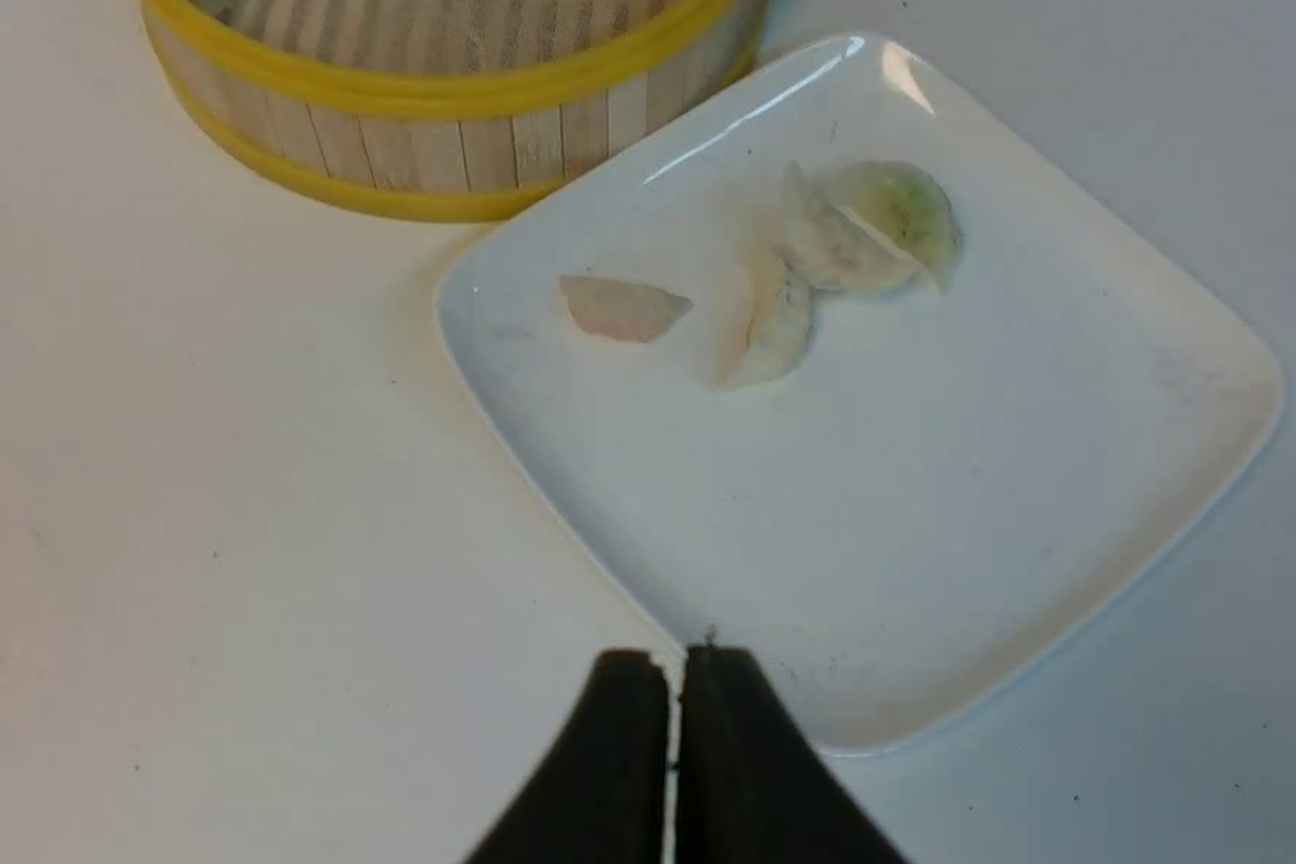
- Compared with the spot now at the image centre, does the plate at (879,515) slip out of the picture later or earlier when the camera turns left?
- earlier
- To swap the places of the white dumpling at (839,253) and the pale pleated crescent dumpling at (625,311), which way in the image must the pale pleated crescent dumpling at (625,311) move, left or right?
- right
